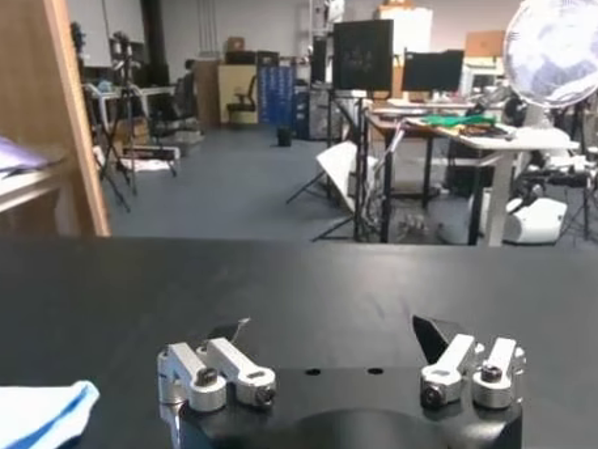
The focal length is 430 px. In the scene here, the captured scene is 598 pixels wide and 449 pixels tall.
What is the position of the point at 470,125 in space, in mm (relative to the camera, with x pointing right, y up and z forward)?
(694, 401, 1712)

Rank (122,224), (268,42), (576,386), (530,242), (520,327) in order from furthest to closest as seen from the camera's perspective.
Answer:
(268,42) > (122,224) > (530,242) > (520,327) > (576,386)

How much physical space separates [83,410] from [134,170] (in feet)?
14.37

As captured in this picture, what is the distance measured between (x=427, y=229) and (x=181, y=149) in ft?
12.46

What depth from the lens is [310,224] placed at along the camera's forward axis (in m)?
3.04

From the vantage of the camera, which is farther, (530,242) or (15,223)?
(530,242)

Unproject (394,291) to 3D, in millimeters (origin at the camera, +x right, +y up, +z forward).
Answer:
(108, -75, 481)

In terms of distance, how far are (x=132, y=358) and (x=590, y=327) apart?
43.1 cm

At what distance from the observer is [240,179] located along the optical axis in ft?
13.96

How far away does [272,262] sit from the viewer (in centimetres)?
55.6

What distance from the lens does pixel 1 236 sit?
2.140 feet

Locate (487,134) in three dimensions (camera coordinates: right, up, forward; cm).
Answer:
(68.4, 32.7, 153.3)

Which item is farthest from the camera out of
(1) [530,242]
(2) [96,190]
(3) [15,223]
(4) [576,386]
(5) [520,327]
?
(1) [530,242]

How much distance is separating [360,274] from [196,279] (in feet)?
0.64

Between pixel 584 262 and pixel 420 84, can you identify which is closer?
pixel 584 262

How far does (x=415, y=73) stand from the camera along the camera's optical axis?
373.6 centimetres

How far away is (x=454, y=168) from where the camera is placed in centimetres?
377.0

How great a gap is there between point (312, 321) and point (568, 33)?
4.503 ft

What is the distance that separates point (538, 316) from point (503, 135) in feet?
4.02

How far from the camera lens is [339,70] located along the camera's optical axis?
2150 mm

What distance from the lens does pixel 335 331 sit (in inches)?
16.15

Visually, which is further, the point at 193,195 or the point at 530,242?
the point at 193,195

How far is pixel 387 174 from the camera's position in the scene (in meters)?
2.20
